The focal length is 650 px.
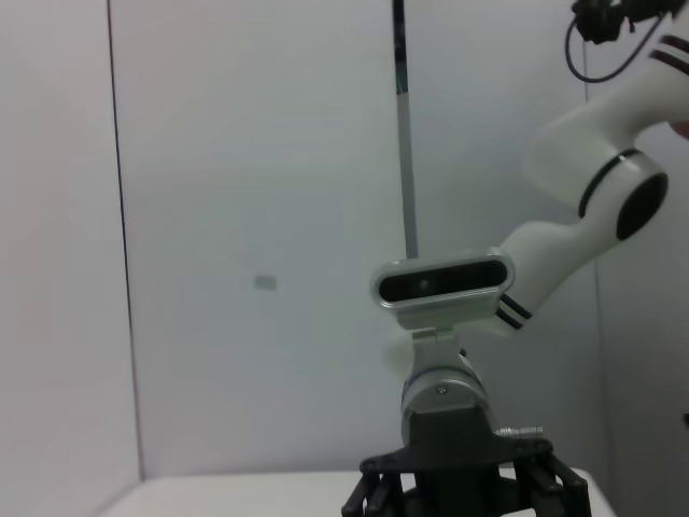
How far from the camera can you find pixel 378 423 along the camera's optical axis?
0.854 metres

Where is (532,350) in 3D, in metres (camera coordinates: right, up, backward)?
(0.298, -0.137, -1.007)

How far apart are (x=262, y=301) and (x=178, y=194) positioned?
0.178m

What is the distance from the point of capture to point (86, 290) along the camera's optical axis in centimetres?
75.0

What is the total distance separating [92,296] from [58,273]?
0.216 feet

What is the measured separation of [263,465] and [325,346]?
0.574ft

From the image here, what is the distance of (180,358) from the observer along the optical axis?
0.859 m

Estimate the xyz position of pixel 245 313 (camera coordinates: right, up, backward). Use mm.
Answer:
(-120, -69, -859)

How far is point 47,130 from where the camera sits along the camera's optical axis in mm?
703

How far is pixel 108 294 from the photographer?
793mm

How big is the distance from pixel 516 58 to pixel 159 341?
71.2 cm

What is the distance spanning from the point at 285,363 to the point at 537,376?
1.336 ft

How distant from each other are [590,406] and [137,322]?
2.240 ft

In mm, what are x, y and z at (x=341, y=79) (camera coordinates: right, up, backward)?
(6, 238, -857)

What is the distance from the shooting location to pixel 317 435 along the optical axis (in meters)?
0.855

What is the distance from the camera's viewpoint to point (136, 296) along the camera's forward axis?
85.8 cm

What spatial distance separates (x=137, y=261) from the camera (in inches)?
33.80

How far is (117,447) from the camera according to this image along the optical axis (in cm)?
78.9
